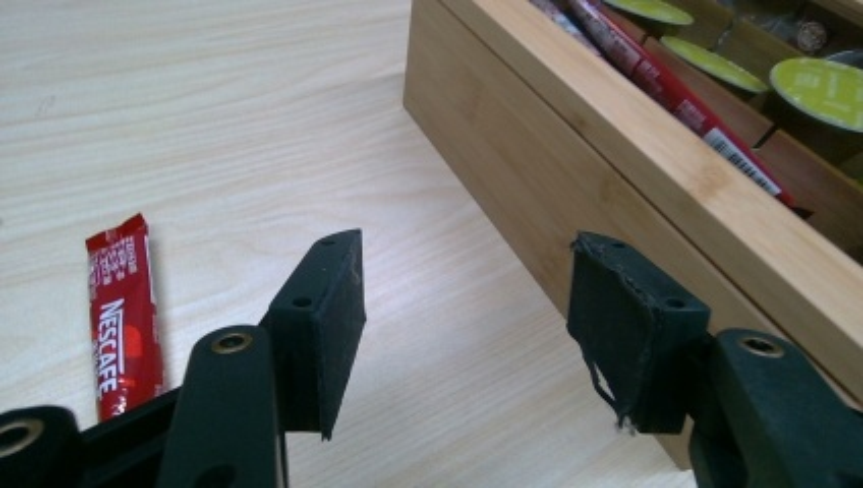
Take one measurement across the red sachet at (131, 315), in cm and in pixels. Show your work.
Actual span ≈ 2.3 cm
Endpoints: (90, 319), (155, 314)
Span in the image = √((155 - 90)² + (319 - 314)²) = 65 px
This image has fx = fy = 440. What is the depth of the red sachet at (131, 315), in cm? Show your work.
Depth = focal length × actual span / span in the image = 440 × 2.3 / 65 = 15.6 cm
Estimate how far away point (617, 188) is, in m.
0.145
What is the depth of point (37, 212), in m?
0.196
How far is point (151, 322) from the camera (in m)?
0.162
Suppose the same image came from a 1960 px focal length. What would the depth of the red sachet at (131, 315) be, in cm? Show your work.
Depth = focal length × actual span / span in the image = 1960 × 2.3 / 65 = 69.4 cm
